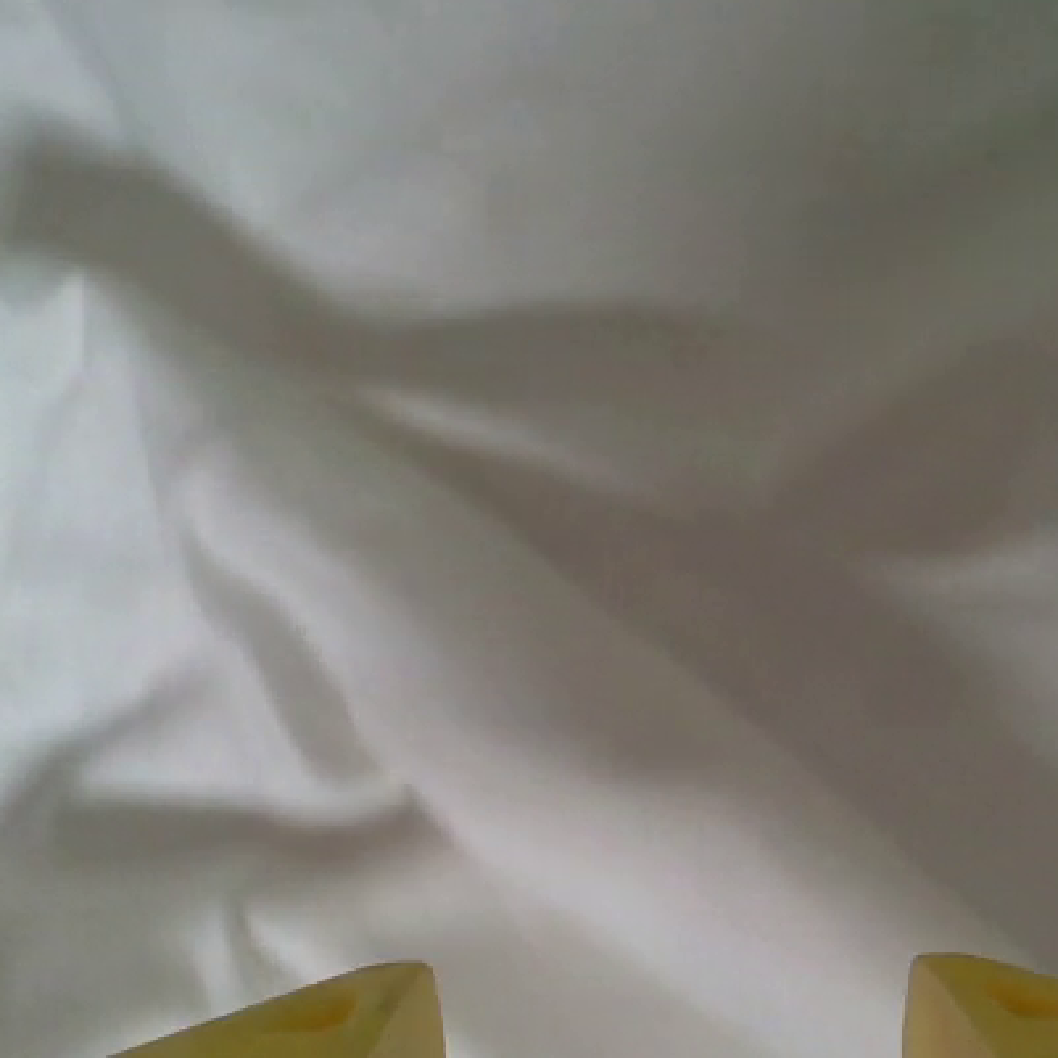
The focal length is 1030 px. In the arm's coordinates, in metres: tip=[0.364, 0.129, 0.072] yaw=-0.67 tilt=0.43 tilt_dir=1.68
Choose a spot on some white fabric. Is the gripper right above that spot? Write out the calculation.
White fabric: at (668, 507)
Going straight down, the gripper lands at: (793, 809)
Error right in the image ≈ -0.017 m
Error up in the image ≈ 0.044 m
Image right, in the arm's axes = (cos(yaw), sin(yaw)) = (cos(-0.67), sin(-0.67)) = (0.784, -0.621)
Image up, in the arm's axes = (-sin(yaw), cos(yaw)) = (0.621, 0.784)
Move = error right · image right + error up · image up = -0.017 · (0.784, -0.621) + 0.044 · (0.621, 0.784) = (0.014, 0.045) m
Goal = tip + move = (0.364, 0.129) + (0.014, 0.045) = (0.378, 0.174) m
Distance to move = √(0.014² + 0.045²) = 0.047 m
Lined up (within 0.02 m)? 0.047 ≥ 0.02, so no
